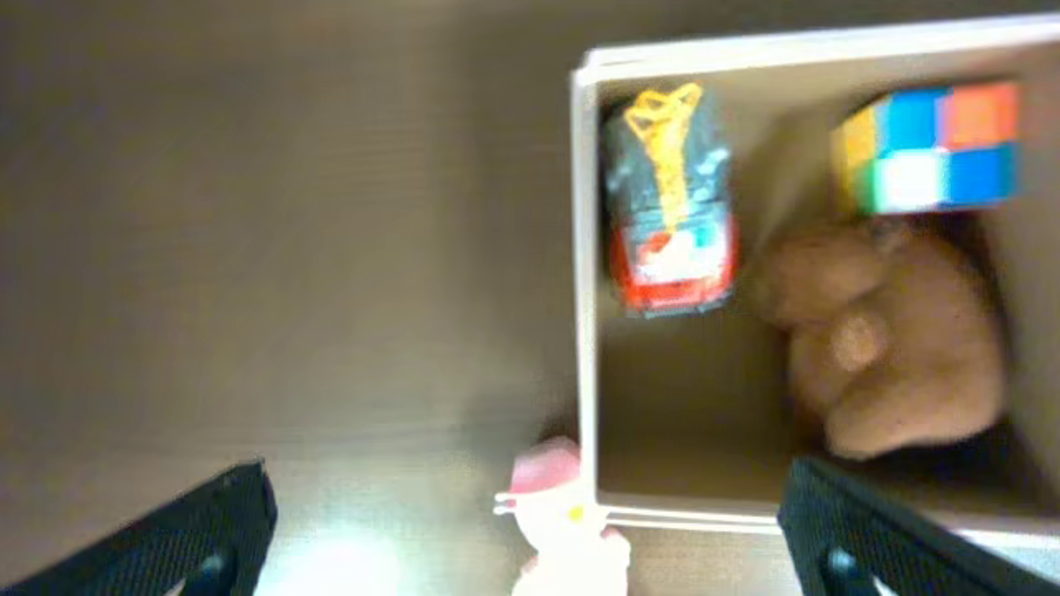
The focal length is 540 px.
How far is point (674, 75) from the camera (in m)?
0.238
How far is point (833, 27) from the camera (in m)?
0.286
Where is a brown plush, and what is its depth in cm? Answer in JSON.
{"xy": [870, 288], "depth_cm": 22.8}
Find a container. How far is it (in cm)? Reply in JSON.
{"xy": [689, 441], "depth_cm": 31.1}
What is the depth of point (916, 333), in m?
0.220
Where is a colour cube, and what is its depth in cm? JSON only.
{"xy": [925, 143], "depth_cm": 22.9}
